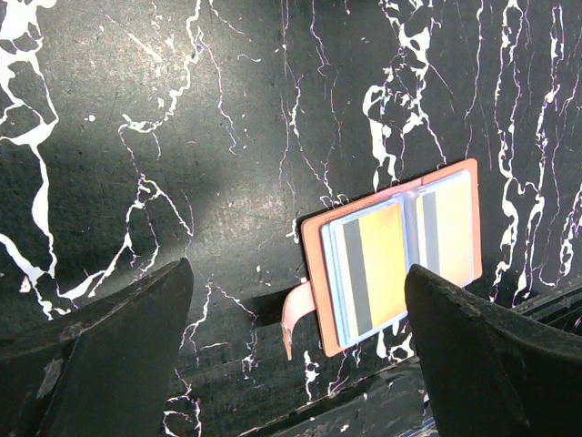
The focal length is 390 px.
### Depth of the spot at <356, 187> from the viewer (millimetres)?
Close to 261 millimetres.

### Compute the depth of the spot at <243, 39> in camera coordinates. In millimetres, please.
The camera is 206 millimetres from the spot at <243, 39>.

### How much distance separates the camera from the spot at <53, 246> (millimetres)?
The camera is 185 millimetres from the spot at <53, 246>.

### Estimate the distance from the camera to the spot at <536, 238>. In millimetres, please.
374 millimetres from the camera.

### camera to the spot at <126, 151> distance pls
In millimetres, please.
I'd estimate 191 millimetres.

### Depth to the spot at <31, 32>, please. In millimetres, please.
Approximately 165 millimetres.

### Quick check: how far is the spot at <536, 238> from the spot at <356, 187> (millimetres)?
My estimate is 229 millimetres.

